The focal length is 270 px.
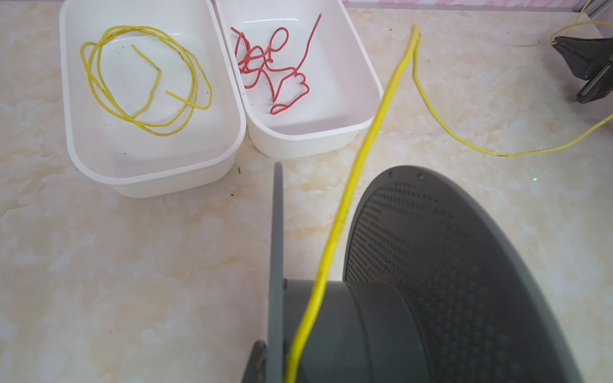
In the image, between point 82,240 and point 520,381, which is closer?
point 520,381

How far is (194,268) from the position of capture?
0.268m

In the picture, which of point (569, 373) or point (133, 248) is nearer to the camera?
point (569, 373)

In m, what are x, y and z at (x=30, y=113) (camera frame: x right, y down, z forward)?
(-0.322, -0.086, 0.281)

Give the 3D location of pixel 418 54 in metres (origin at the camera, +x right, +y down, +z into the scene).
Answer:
(0.177, -0.207, 0.478)

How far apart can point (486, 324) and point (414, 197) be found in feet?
0.175

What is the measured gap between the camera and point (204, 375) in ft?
0.775

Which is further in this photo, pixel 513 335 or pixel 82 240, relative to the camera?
pixel 82 240

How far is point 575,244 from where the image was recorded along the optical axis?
0.406m

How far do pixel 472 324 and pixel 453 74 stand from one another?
1.580 feet

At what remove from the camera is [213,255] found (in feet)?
0.910

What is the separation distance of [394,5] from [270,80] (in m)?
0.319

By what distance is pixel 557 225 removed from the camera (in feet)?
1.349

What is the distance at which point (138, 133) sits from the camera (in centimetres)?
30.2

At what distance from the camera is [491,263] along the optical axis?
8.5 centimetres

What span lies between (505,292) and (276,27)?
43.0 cm

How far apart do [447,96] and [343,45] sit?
0.191m

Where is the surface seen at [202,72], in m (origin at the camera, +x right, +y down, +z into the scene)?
(-0.141, -0.148, 0.352)

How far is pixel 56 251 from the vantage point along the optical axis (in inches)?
9.41

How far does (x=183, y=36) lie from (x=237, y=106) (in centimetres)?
17.5

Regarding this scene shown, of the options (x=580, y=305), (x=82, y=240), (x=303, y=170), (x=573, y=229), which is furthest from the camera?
(x=573, y=229)

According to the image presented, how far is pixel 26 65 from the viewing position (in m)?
0.301

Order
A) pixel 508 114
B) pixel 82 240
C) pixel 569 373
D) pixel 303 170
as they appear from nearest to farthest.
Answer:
pixel 569 373
pixel 82 240
pixel 303 170
pixel 508 114
